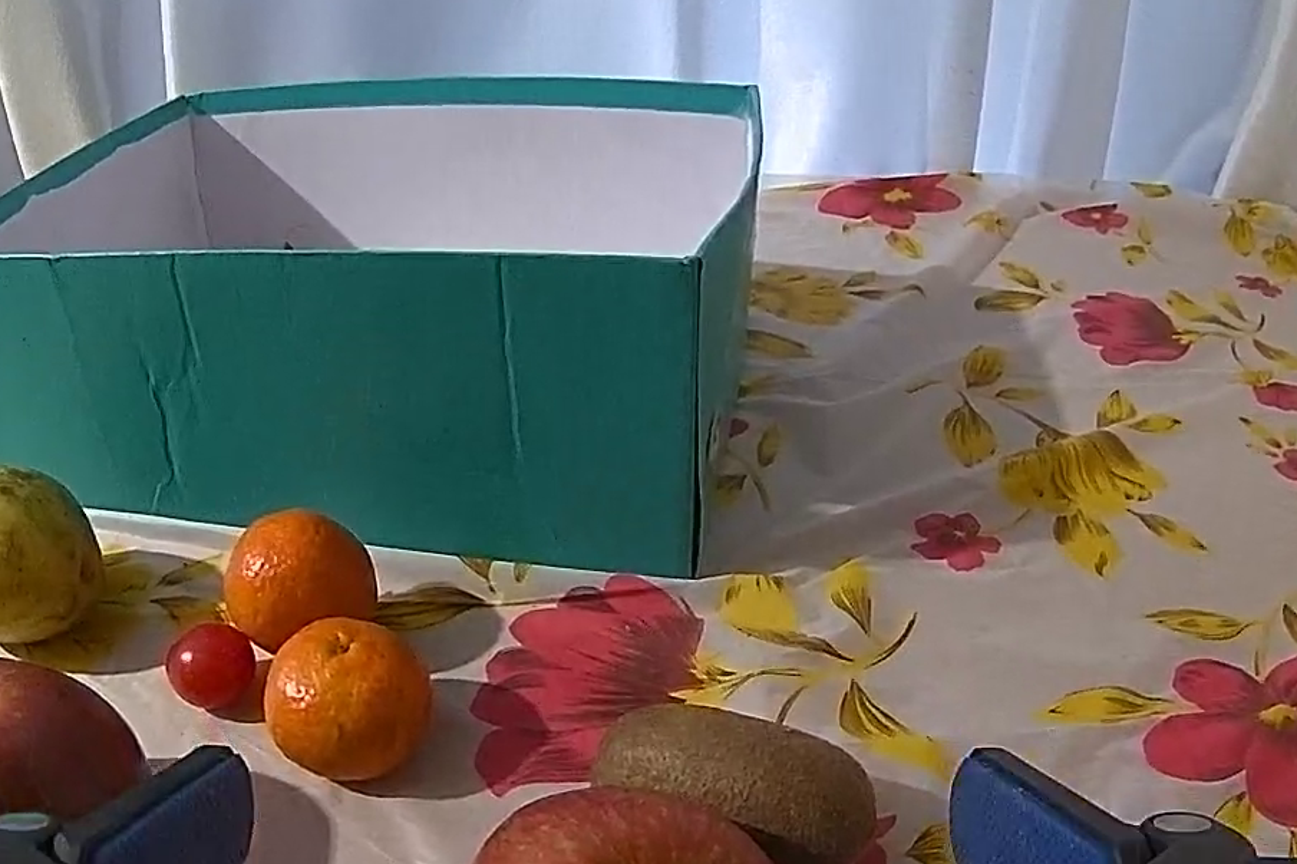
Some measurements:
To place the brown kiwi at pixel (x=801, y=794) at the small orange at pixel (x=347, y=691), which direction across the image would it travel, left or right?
left
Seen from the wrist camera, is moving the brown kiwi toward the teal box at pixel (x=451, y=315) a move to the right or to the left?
left
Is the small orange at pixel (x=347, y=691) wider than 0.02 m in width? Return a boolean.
true
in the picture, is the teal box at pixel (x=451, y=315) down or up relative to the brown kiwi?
up
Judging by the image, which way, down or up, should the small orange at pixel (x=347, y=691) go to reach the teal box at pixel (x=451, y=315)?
up
